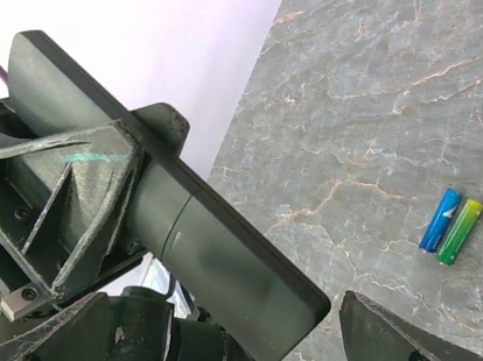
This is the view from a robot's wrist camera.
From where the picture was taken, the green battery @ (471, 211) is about 278mm away.
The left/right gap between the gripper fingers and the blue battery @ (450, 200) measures 146mm right.
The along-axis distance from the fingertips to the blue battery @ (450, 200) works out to 126mm.
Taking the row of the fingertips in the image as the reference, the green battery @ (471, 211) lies above it.
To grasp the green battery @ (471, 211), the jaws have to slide right.
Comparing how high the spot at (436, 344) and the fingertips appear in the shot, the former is lower.
